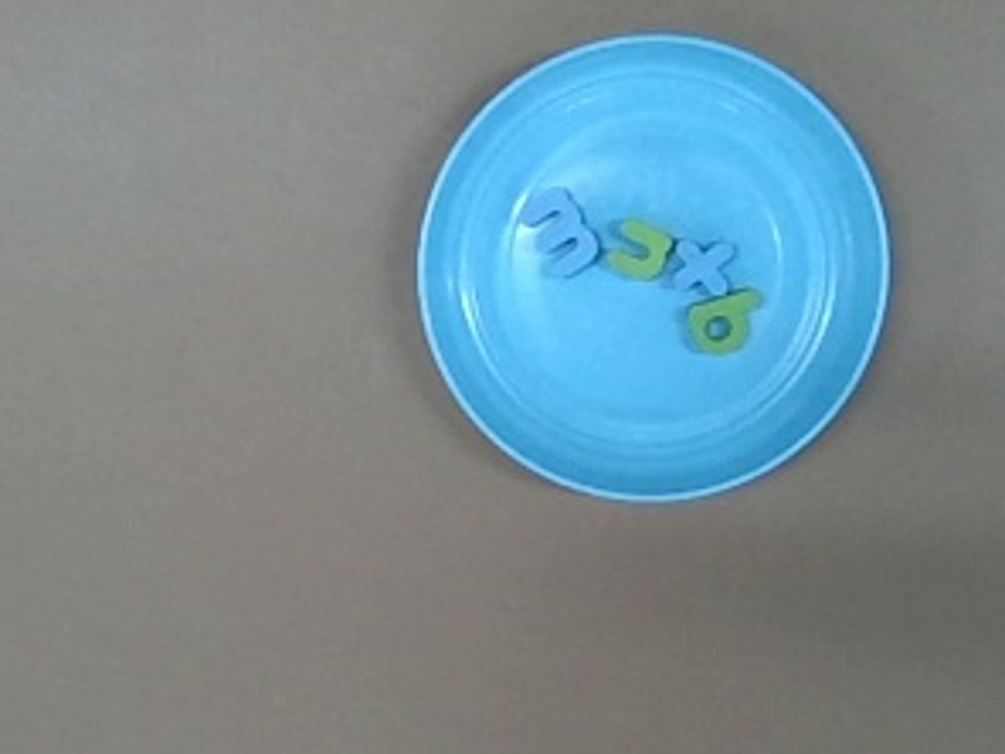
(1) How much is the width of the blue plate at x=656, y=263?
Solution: Close to 0.199 m.
